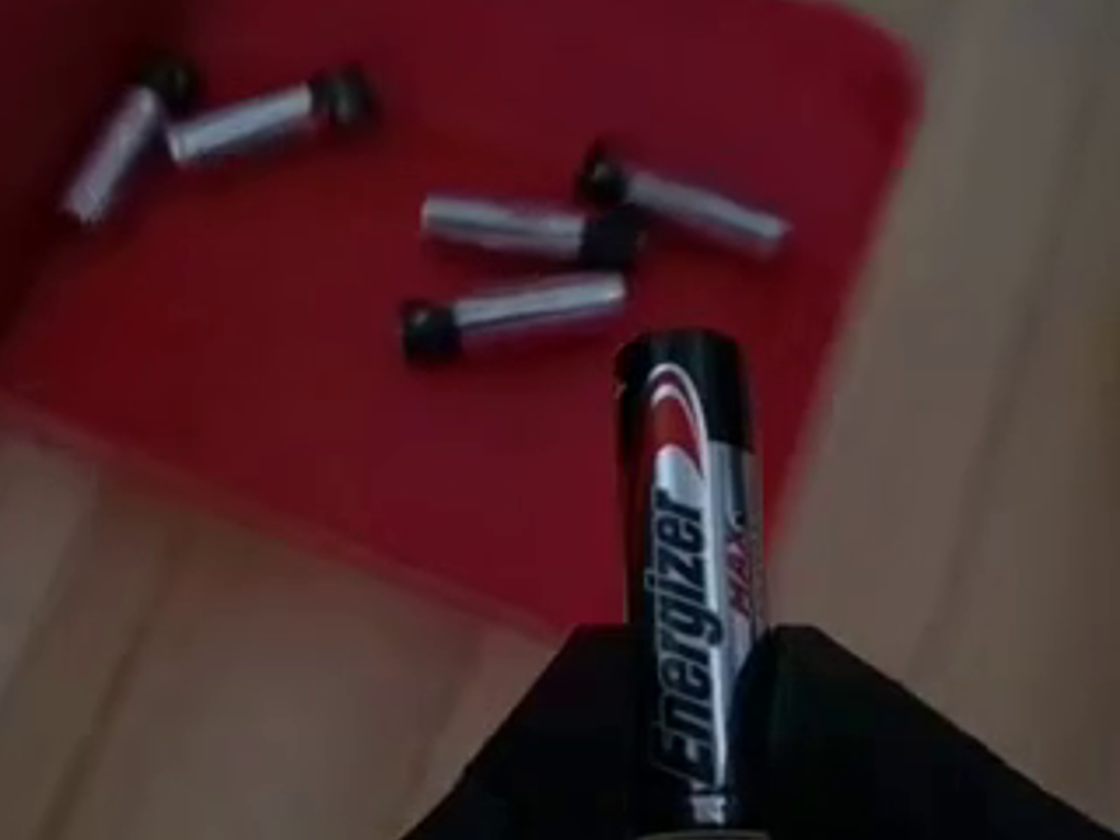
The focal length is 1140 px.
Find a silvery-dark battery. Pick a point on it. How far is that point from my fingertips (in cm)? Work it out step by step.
Where the fingertips would meet: at (708, 678), depth ≈ 11.0 cm
Silvery-dark battery: at (691, 208), depth ≈ 26.3 cm
Ahead = object depth − fingertip depth = 26.3 − 11.0 = 15.3 cm
Right of the fingertips ≈ 1.0 cm
Down from the fingertips ≈ -8.2 cm
Straight-line distance = √(ahead² + right² + down²) = √(15.3² + 1.0² + (-8.2)²) = 17.4 cm
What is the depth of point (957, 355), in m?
0.260
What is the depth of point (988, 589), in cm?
24.3
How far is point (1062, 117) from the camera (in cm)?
27.9
